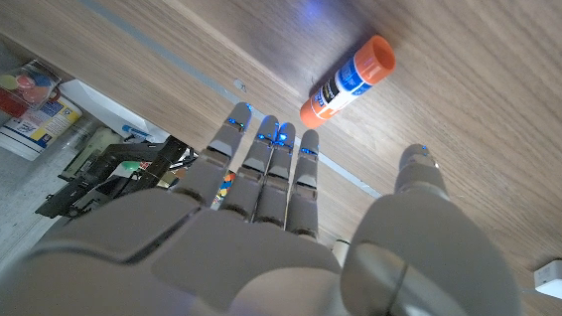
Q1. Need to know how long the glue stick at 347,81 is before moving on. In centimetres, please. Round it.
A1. 10

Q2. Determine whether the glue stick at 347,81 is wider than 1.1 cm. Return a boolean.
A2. True

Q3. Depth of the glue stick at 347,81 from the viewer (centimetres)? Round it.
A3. 18

